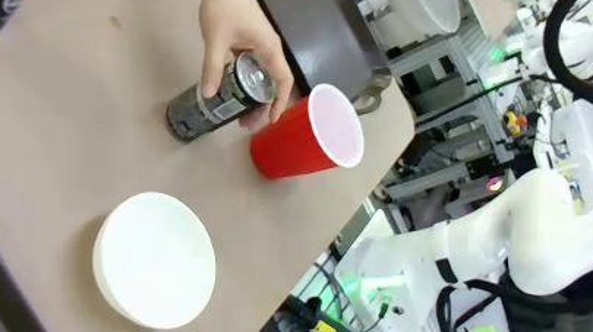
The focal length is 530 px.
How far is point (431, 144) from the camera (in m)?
2.57
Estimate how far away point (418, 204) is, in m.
2.88
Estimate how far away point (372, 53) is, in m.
0.95
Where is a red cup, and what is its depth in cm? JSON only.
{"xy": [318, 133], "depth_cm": 54.1}
